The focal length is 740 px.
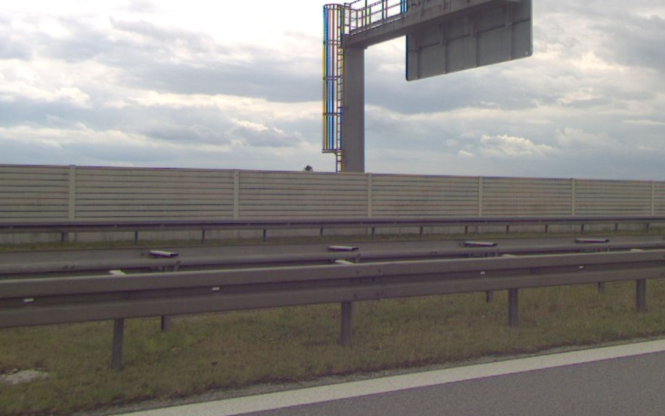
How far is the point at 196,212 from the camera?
2304 centimetres

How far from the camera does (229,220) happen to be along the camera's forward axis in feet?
72.7

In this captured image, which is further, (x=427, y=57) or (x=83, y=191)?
(x=427, y=57)

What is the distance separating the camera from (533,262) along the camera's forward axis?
7.33m

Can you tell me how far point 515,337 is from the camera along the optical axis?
6.73 metres

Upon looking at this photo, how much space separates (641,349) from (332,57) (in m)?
21.7

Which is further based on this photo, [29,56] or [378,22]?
[378,22]

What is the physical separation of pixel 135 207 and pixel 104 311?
687 inches

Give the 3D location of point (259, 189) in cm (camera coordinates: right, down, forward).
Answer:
(-236, -59, 2400)

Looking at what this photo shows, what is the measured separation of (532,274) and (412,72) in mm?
18533

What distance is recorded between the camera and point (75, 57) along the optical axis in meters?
12.6

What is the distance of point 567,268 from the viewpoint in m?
7.53

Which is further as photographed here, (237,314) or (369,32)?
(369,32)

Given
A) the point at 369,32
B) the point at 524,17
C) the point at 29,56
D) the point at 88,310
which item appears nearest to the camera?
the point at 88,310

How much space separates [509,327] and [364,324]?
53.6 inches

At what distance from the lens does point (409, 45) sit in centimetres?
2543

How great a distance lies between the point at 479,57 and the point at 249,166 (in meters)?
7.88

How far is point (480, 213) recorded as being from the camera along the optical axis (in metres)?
27.1

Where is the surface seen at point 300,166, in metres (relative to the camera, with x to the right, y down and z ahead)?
(-1.08, -1.35, 24.73)

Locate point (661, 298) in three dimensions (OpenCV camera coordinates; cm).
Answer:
(395, 104, 903)

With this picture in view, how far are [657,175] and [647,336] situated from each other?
96.2 feet

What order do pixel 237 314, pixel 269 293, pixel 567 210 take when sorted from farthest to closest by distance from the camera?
pixel 567 210 → pixel 237 314 → pixel 269 293

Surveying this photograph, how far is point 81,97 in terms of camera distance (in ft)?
41.7
